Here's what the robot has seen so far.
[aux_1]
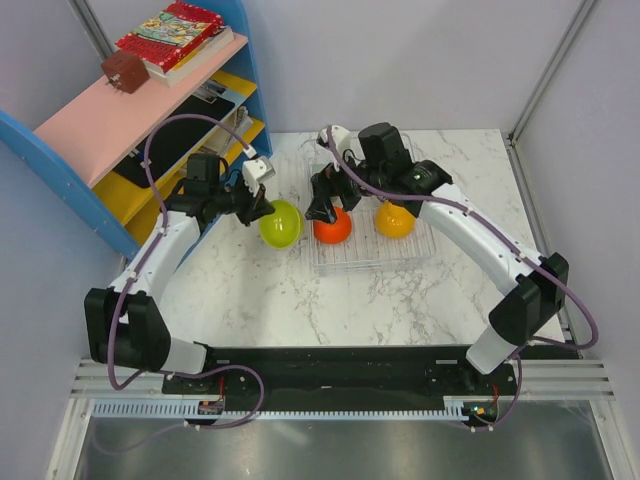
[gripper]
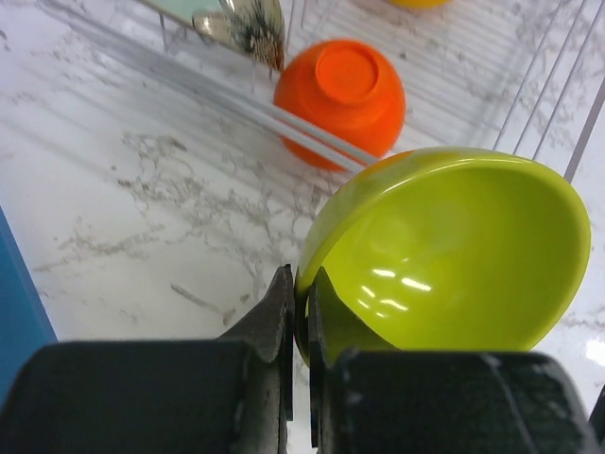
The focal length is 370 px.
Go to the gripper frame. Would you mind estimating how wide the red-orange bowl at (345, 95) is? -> 2.7 in
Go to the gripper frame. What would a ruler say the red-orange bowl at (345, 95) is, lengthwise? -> 3.8 in
